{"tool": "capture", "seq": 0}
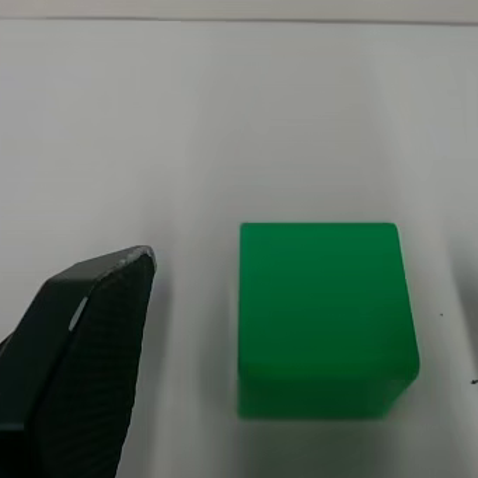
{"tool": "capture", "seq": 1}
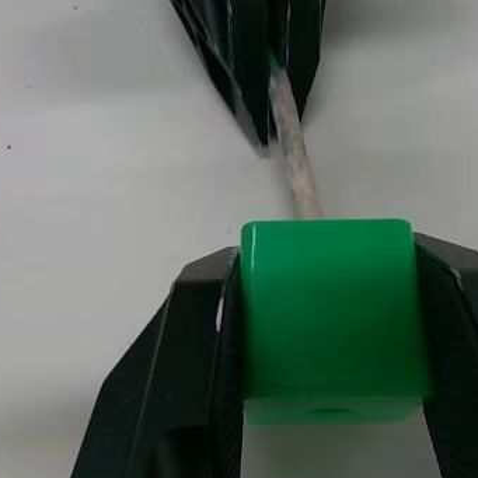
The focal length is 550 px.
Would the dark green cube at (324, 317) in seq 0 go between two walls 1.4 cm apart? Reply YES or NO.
NO
